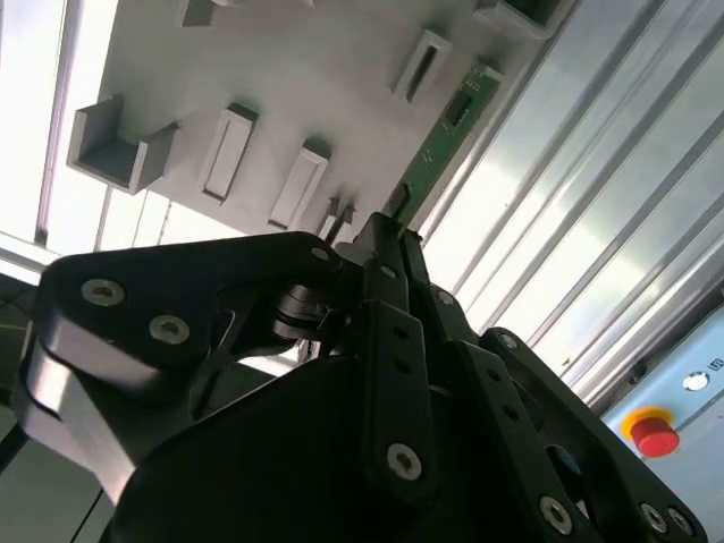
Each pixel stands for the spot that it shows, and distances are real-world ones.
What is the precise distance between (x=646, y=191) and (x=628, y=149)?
33mm

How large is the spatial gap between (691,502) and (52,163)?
570 millimetres

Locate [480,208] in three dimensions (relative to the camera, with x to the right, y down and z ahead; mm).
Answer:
(77, -41, 293)

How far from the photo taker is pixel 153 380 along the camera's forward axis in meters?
0.069

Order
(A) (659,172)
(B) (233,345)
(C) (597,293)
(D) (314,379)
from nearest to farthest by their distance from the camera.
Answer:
(D) (314,379)
(B) (233,345)
(A) (659,172)
(C) (597,293)

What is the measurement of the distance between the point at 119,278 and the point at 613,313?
0.343m

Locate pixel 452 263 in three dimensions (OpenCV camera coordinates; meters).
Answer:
(0.063, -0.006, 0.316)

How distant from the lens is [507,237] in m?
0.304

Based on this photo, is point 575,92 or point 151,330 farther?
point 575,92

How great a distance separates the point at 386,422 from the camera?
7.1 centimetres

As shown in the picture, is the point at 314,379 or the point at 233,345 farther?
the point at 233,345

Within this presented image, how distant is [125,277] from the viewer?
80 millimetres

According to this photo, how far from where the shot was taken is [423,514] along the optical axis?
6.2cm

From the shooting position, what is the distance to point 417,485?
6.3 cm

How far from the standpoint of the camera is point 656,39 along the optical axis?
241 millimetres

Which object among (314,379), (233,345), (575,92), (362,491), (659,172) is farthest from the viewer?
(659,172)

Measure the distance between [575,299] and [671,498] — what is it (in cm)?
25.7

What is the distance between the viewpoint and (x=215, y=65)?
0.808 feet

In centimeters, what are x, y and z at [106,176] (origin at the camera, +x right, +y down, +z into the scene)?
(-14.1, -5.2, 24.5)

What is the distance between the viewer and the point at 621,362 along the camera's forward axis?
35.3 cm

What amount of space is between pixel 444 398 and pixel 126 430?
0.060 m

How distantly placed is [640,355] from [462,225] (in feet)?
0.605
